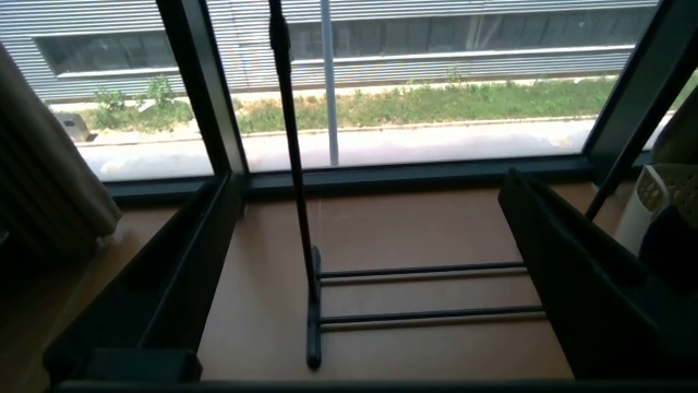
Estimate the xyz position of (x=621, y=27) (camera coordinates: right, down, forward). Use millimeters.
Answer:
(902, -555, 1164)

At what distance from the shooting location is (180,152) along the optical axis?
138.7cm

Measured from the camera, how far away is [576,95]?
134.2 cm

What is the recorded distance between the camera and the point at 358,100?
1.317 m

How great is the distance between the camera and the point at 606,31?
1.169 meters

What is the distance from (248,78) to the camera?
1.214 meters

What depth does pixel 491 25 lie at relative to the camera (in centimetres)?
115.0

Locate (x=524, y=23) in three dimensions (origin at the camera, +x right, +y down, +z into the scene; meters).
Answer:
(0.575, -0.562, 1.148)

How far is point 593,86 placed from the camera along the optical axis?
131.5cm

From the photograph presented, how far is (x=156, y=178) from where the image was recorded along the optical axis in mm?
1366

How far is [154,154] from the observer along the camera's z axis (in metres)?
1.392

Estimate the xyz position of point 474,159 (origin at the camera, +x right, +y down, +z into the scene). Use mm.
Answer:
(498, -143, 1384)
